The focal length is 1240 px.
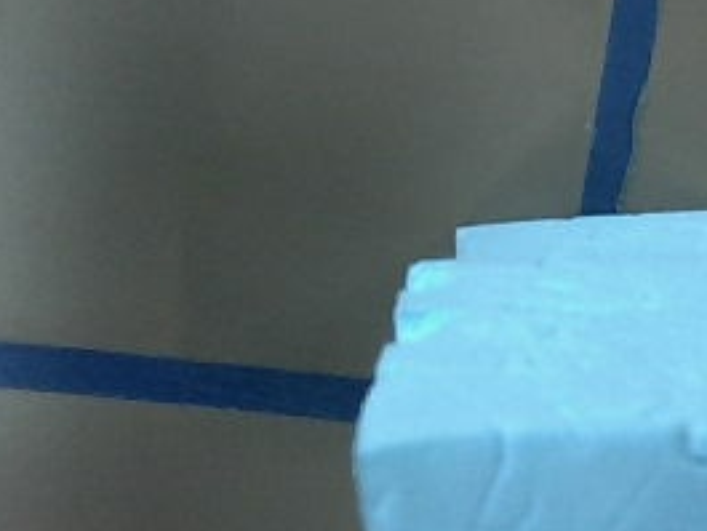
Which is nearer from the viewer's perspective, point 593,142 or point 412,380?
point 412,380

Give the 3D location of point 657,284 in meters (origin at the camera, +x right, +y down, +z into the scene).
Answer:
(0.043, 0.003, 0.174)

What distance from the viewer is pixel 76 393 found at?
26.9 cm

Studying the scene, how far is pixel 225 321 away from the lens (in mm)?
265

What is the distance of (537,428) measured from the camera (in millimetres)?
132

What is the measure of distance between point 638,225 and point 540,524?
0.130 meters

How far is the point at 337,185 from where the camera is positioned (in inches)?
10.15

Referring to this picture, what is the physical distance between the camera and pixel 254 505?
274 millimetres

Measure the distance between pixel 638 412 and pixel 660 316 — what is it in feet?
0.102

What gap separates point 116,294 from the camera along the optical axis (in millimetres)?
265

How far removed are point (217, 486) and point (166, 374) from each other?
0.086 feet

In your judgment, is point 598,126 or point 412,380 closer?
point 412,380

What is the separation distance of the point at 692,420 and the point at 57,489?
0.571 feet

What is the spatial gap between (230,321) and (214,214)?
0.074ft

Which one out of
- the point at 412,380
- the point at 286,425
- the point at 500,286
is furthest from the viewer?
the point at 286,425

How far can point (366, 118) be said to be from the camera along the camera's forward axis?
0.254 metres

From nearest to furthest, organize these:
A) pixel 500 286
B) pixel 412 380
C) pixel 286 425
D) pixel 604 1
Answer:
pixel 412 380, pixel 500 286, pixel 604 1, pixel 286 425

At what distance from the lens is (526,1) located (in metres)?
0.247

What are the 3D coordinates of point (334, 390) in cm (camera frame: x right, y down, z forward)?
(-0.4, 2.6, 26.7)

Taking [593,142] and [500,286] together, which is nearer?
[500,286]

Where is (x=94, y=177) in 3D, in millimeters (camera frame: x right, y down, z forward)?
(-51, -18, 259)

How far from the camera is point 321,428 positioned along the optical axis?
0.269m

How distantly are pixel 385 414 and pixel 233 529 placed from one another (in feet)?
0.480
